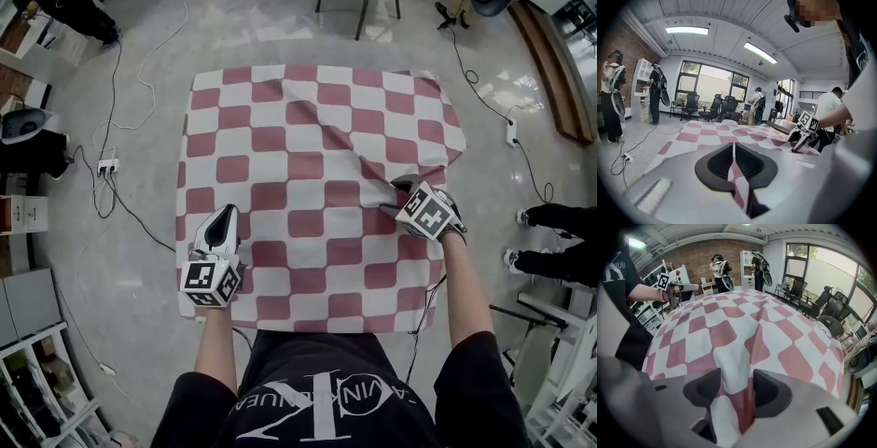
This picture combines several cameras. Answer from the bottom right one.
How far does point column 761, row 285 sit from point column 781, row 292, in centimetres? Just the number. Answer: 122.7
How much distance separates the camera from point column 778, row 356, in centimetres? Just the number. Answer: 13.1
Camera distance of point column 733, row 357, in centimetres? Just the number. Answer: 13.7
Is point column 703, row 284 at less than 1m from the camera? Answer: no
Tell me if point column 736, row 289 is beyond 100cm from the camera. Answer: yes
